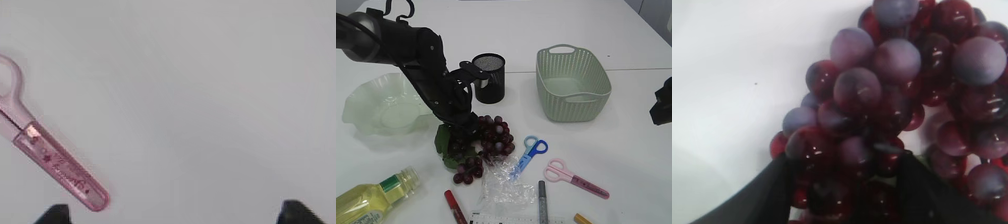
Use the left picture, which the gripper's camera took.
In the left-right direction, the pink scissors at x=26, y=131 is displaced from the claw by 8.6 cm to the left.
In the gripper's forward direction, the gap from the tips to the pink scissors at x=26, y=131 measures 17.8 cm.
